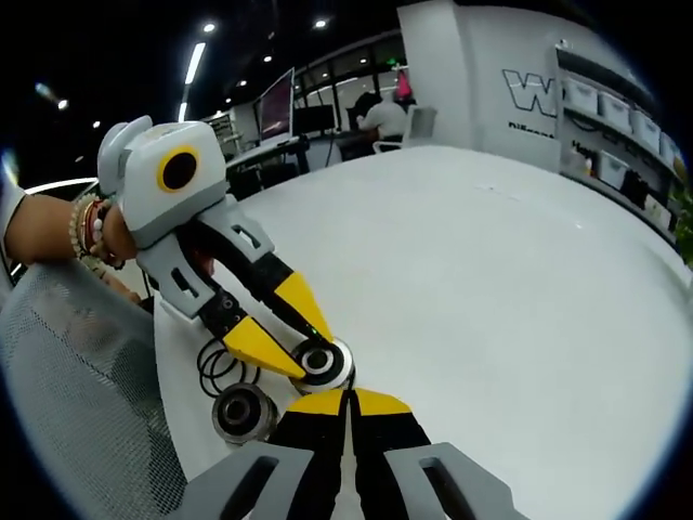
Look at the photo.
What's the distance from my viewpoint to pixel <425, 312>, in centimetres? 17.2 centimetres.
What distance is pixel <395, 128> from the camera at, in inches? 67.3 inches.
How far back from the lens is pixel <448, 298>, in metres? 0.180 metres.
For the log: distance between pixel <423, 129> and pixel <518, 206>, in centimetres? 168.3 centimetres.
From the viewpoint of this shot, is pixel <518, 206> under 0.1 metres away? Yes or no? No.
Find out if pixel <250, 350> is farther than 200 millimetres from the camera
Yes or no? No.
